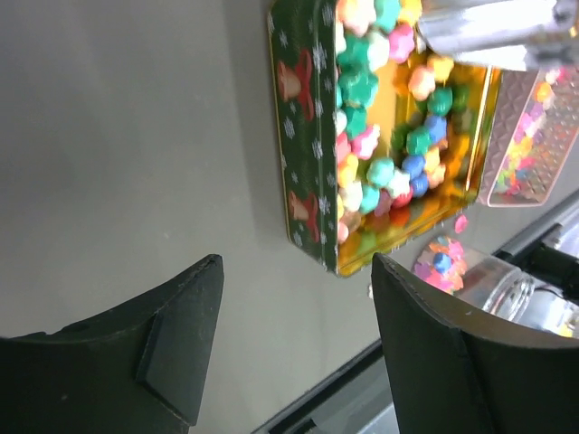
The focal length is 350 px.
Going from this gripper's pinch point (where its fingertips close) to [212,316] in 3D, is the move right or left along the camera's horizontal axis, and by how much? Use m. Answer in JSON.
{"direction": "left", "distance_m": 0.031}

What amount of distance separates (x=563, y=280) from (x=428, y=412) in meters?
0.65

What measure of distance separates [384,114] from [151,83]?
172mm

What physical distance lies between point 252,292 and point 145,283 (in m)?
0.08

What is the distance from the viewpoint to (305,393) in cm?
37.3

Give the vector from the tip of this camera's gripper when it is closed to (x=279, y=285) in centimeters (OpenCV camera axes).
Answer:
(-1.3, 3.5, 13.3)

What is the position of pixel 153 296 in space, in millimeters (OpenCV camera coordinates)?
(-39, 22, 98)

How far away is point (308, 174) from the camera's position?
0.703 feet

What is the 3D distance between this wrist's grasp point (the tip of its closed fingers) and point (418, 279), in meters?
0.05

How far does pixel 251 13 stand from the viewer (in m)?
0.19

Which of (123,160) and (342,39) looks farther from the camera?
(342,39)

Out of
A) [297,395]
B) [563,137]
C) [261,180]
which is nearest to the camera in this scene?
[261,180]

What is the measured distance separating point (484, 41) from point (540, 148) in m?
0.29

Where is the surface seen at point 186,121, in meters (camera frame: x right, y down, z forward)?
(-0.058, -0.052, 0.190)

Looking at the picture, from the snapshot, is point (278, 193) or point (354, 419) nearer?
point (278, 193)

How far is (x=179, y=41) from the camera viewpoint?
172 millimetres

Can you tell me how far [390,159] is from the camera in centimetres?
28.0

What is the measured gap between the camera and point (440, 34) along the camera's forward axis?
245 mm

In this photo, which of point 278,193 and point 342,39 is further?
point 278,193

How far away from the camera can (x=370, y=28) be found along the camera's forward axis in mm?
226

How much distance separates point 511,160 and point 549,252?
0.967 ft

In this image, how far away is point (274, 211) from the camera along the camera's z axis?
9.84 inches

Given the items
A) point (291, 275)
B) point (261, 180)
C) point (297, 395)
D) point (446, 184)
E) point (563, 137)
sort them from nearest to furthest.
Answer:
point (261, 180), point (291, 275), point (446, 184), point (297, 395), point (563, 137)

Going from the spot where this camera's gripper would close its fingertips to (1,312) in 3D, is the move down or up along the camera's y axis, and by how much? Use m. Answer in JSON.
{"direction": "down", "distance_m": 0.028}

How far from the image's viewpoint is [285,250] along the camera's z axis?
0.27m

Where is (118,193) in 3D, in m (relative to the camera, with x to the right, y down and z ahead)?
(-0.091, -0.013, 0.183)

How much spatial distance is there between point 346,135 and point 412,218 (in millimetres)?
110
